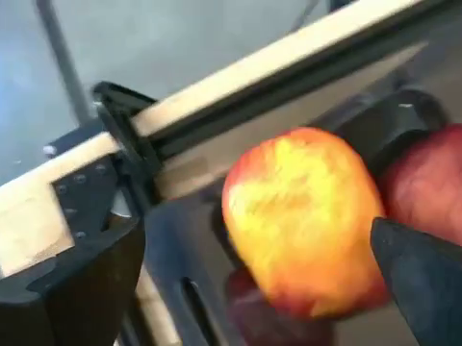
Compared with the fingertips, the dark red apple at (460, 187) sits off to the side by 9.1 centimeters to the right.
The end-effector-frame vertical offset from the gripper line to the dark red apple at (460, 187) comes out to 0.4 centimeters up.
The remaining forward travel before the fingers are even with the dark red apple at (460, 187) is 3.1 centimeters.
